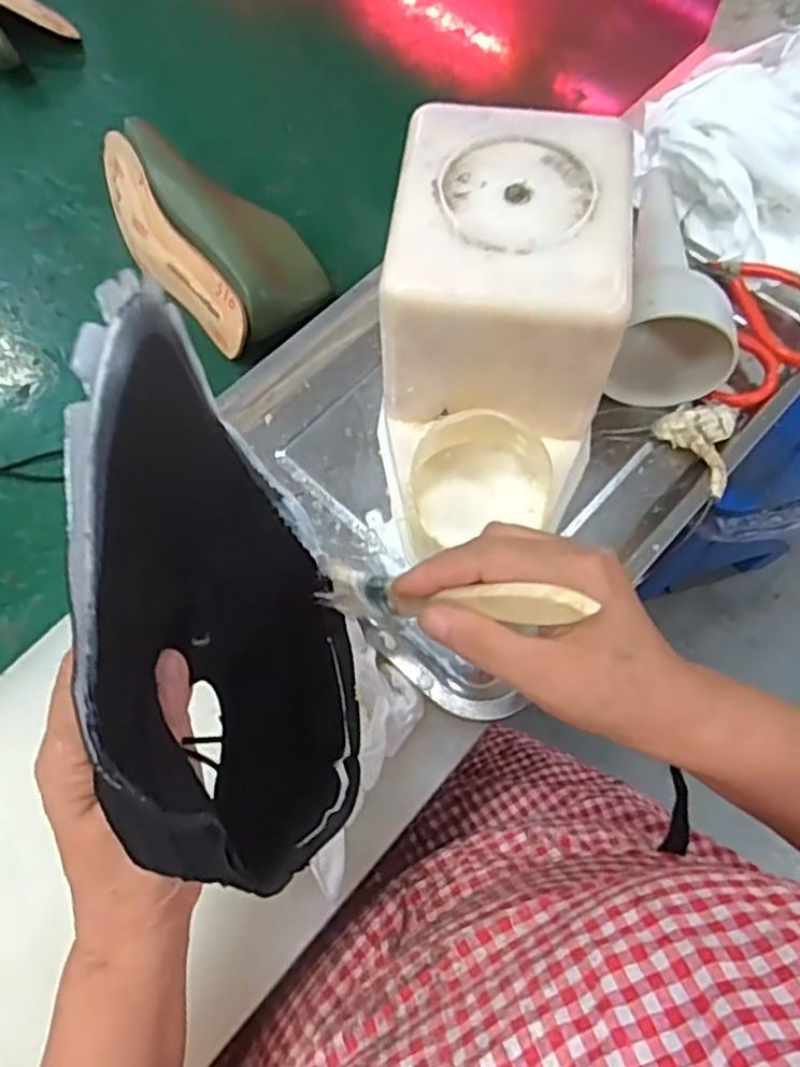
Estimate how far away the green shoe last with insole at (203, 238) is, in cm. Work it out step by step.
Edges: (107, 133), (296, 328)
True size: about 22.9 cm
Size in the image = sqrt((296 - 107)^2 + (328 - 133)^2) = 272 px
Focal length: about 740 px
Depth = focal length * true size / size in the image = 740 * 22.9 / 272 = 62.3 cm
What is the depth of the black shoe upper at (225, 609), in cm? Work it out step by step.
Edges: (153, 284), (177, 879)
True size: about 21.8 cm
Size in the image = sqrt((177 - 153)^2 + (879 - 284)^2) = 595 px
Depth = focal length * true size / size in the image = 740 * 21.8 / 595 = 27.1 cm
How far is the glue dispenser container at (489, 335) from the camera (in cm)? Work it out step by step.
Edges: (416, 109), (416, 563)
True size: about 26.3 cm
Size in the image = 563 - 109 = 454 px
Depth = focal length * true size / size in the image = 740 * 26.3 / 454 = 42.9 cm
